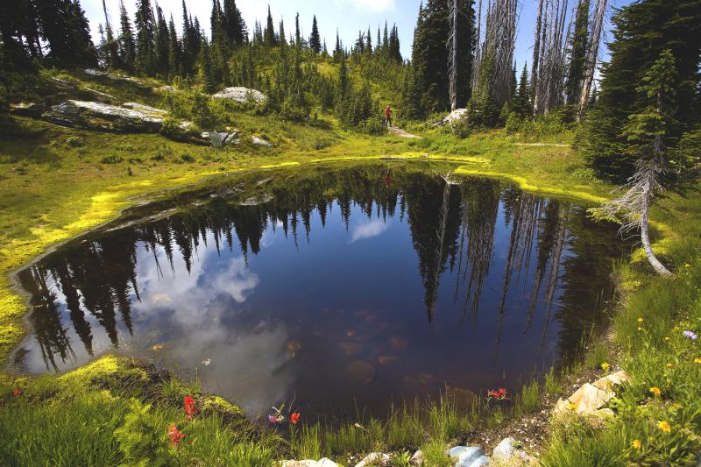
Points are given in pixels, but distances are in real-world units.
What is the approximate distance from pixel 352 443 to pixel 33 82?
48.0m

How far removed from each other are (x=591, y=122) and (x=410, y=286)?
16.1 metres

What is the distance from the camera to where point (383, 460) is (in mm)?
4246

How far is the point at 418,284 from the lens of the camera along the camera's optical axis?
10508 millimetres

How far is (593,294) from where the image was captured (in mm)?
9055

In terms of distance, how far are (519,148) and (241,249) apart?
1115 inches

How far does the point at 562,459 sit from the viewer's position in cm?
307

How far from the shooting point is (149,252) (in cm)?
1297

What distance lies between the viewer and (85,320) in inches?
337

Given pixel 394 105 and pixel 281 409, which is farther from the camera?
pixel 394 105

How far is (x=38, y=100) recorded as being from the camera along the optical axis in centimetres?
3197

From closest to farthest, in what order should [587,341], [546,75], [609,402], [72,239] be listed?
[609,402]
[587,341]
[72,239]
[546,75]

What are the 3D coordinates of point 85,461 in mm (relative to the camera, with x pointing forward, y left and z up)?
(2877, 2381, -2046)

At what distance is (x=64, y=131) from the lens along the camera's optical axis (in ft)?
101

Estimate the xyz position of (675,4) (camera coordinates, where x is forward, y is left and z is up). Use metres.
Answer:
(11.33, -11.48, 8.09)

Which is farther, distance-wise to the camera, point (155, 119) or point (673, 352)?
point (155, 119)

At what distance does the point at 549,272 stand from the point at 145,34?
8813 centimetres

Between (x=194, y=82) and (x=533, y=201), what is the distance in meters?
69.0

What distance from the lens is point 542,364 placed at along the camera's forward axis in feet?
21.9

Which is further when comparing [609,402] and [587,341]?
[587,341]

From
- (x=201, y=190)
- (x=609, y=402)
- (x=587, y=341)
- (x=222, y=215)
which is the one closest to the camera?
(x=609, y=402)

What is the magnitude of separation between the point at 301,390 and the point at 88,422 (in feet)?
11.7

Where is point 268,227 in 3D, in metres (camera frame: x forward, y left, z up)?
(16.36, 4.18, 0.31)
